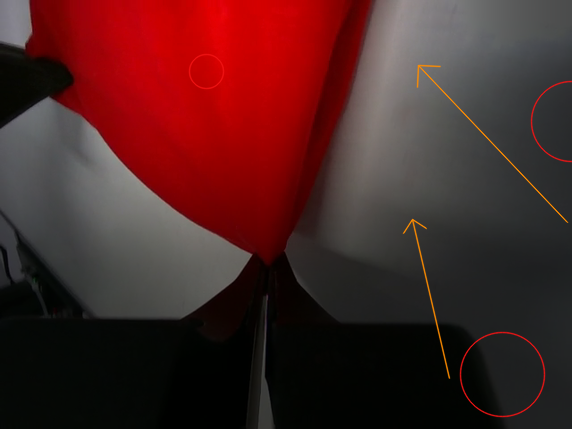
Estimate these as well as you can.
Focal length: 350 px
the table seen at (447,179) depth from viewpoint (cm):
10.7
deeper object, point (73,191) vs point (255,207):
point (73,191)
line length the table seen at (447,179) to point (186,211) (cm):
13.2
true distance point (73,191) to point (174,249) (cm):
16.3
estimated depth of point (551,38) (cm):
8.2
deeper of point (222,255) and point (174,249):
point (174,249)
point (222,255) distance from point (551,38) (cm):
16.5
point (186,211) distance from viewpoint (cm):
18.9
